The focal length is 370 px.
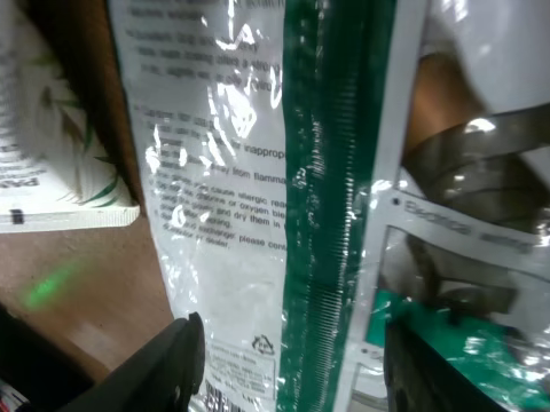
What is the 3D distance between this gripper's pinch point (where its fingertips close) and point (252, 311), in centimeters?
4.2

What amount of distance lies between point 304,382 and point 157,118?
10.7cm

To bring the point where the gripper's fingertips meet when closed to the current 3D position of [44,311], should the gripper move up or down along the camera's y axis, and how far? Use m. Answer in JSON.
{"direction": "down", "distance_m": 0.033}

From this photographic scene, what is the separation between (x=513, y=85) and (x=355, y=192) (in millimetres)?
40

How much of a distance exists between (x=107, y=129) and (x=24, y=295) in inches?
6.85

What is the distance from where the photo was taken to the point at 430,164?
0.082 meters

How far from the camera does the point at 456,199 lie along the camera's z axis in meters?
0.083

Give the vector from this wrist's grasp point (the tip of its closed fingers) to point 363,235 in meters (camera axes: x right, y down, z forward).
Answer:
(0.021, -0.027, 0.003)

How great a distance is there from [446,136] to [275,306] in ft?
0.260

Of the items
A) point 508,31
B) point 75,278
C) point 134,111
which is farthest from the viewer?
point 75,278

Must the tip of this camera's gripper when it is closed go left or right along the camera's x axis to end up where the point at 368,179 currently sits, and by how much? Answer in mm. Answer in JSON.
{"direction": "right", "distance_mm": 21}

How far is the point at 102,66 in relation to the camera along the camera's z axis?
115 mm

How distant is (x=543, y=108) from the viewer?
0.225 ft

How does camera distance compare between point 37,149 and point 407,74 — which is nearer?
point 407,74

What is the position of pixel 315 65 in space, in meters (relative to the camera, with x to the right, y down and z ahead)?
(0.009, -0.032, 0.083)

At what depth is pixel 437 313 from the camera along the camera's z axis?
0.321ft

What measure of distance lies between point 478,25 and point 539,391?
9.4 cm

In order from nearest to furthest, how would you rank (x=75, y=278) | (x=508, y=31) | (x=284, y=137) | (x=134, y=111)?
1. (x=508, y=31)
2. (x=284, y=137)
3. (x=134, y=111)
4. (x=75, y=278)

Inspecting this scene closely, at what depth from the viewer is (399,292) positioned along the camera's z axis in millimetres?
101

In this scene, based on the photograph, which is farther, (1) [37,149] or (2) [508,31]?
(1) [37,149]

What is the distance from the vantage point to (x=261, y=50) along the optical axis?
8.8 centimetres

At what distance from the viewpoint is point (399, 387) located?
0.082 meters

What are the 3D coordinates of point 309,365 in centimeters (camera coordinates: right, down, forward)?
(1.3, 5.7, 13.3)

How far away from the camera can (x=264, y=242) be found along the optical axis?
117mm

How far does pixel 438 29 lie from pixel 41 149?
4.35 inches

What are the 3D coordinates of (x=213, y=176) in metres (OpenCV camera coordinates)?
(-0.018, -0.009, 0.113)

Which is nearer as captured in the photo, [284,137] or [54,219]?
[284,137]
